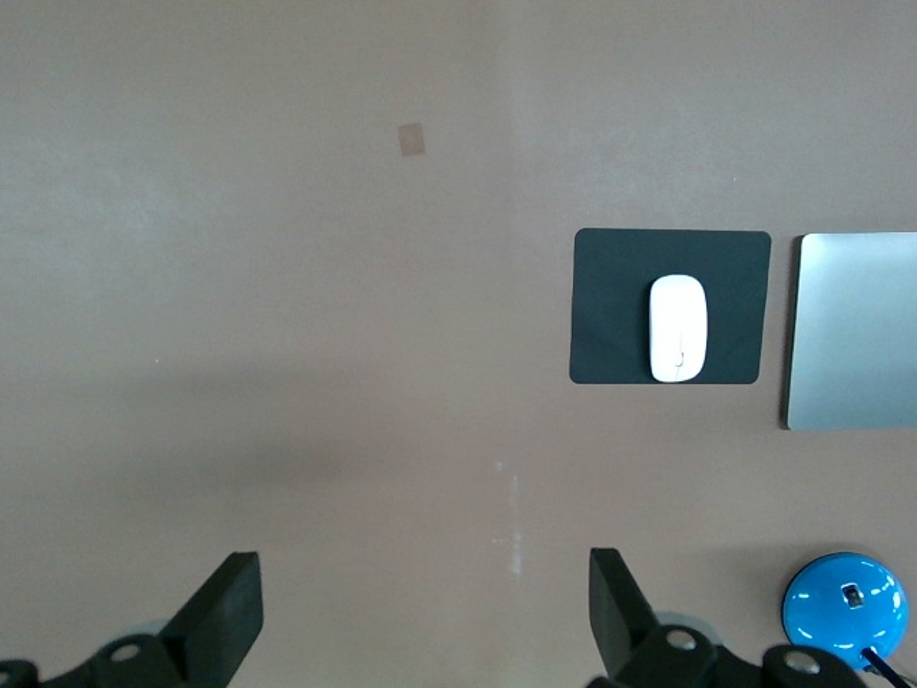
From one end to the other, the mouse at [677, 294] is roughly 112 mm.
